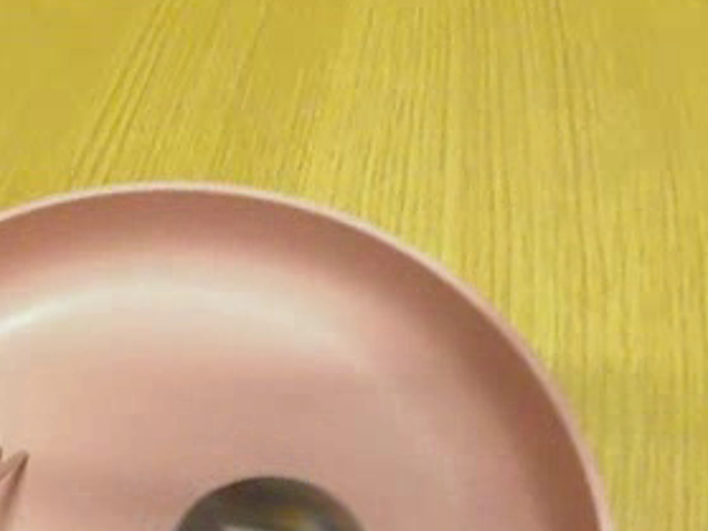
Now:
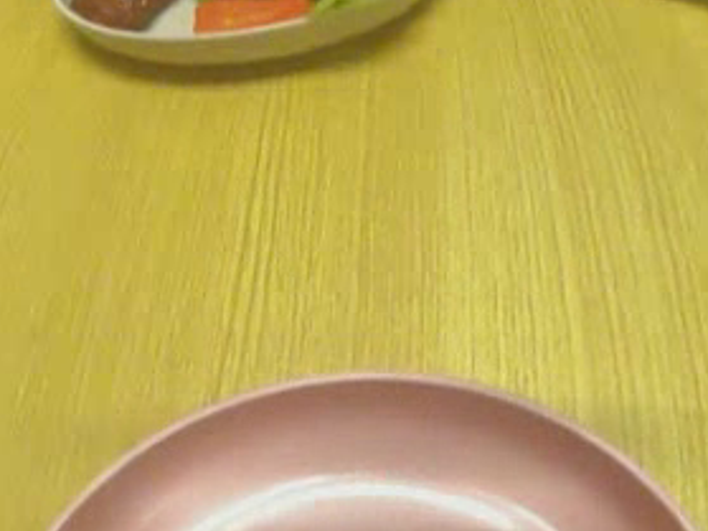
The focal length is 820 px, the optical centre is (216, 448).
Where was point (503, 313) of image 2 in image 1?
[371, 168]
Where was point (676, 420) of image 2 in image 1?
[553, 289]
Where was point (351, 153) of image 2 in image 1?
[247, 23]
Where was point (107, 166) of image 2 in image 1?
[3, 25]
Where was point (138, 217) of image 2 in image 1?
[17, 67]
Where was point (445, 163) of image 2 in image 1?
[342, 37]
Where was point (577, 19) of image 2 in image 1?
out of view
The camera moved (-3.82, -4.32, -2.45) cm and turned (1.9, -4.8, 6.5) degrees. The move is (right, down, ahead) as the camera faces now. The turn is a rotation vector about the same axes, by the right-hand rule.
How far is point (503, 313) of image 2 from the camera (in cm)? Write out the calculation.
In image 1: (371, 168)
Lens distortion: too large to triangulate
Depth by eye ≈ 24.9 cm
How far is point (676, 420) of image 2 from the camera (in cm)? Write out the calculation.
In image 1: (553, 289)
Lens distortion: too large to triangulate
Depth by eye ≈ 21.9 cm
